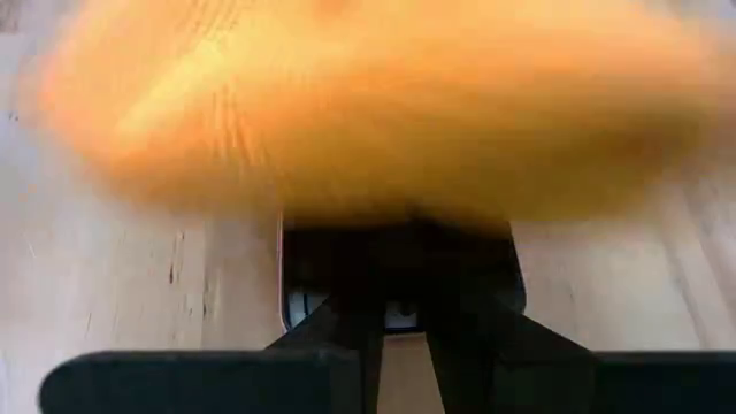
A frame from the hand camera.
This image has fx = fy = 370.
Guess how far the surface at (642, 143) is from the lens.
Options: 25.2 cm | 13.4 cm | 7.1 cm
13.4 cm
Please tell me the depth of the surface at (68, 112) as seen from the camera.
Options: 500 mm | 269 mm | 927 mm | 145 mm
145 mm
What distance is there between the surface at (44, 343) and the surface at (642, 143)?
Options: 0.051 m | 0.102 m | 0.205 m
0.205 m
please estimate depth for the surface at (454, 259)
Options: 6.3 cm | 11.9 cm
11.9 cm
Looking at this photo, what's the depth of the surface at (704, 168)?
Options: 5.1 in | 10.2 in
5.1 in
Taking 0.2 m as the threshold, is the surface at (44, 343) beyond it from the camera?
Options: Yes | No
No
